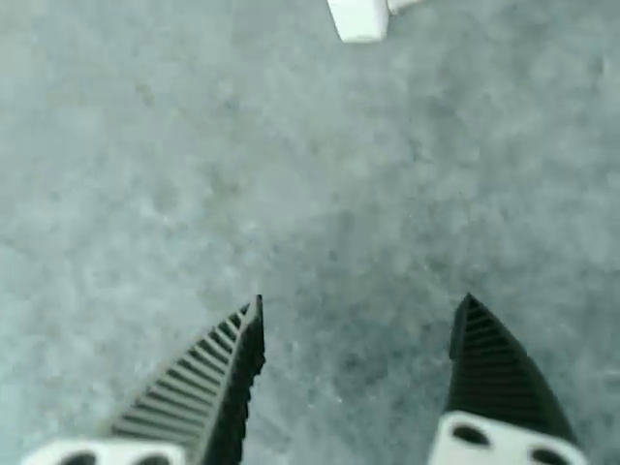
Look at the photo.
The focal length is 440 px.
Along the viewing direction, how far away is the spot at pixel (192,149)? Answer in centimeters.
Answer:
21.1 cm
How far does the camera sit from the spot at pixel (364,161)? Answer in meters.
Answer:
0.178 m
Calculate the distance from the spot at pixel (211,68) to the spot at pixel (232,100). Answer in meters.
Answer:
0.026 m
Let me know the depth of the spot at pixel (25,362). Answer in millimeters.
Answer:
209 mm
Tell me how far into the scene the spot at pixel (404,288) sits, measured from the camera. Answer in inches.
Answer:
6.2 in
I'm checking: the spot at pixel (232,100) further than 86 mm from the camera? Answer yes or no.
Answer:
Yes
